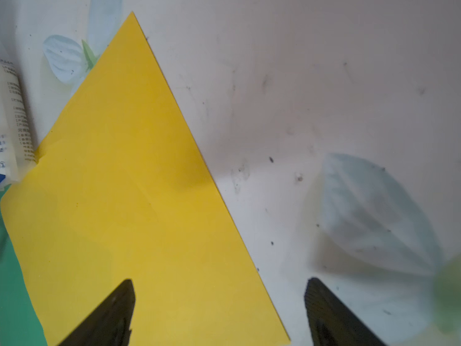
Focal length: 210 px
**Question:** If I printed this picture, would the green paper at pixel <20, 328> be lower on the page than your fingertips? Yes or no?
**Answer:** Yes.

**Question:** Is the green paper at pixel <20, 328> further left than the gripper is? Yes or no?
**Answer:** yes

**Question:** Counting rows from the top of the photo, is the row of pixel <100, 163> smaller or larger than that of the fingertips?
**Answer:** The row number is smaller for pixel <100, 163>.

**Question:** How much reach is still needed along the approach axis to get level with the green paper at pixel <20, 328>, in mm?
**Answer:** 115 millimeters along the approach axis.

